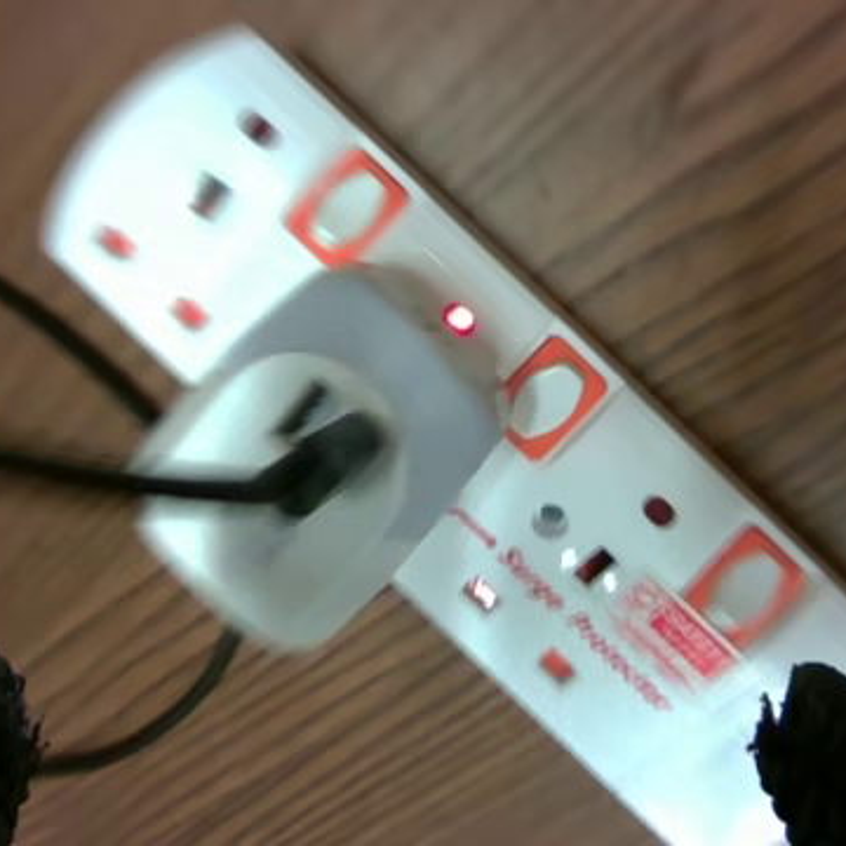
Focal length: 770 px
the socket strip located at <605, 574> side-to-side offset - Right 3.9cm.
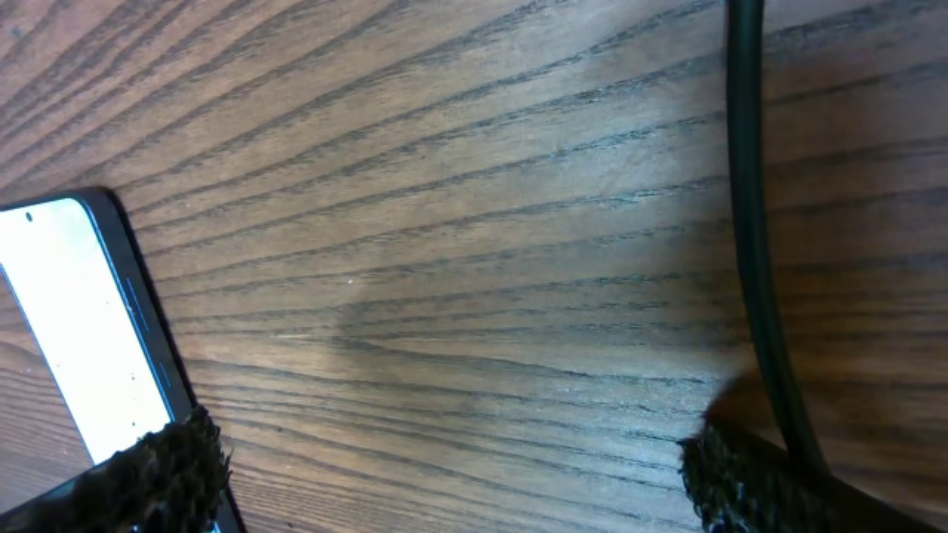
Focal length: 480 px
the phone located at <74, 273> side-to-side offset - Left 13.3cm.
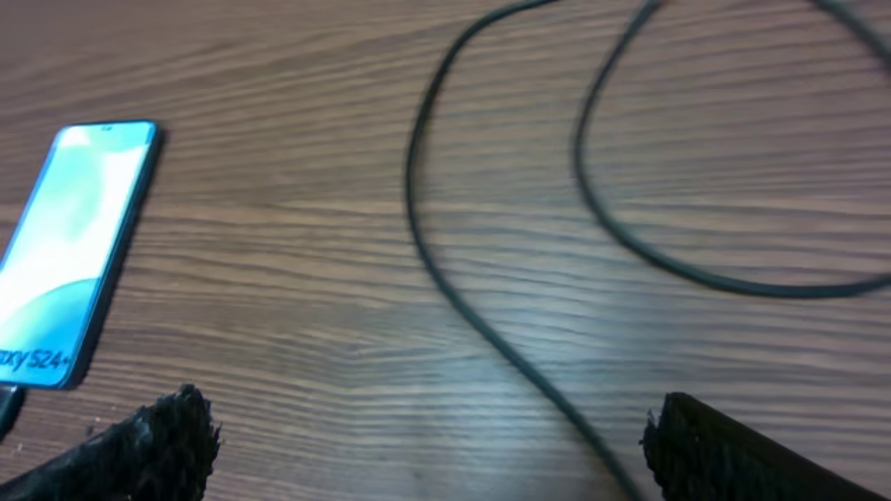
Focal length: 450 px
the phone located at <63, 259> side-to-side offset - Left 21.1cm.
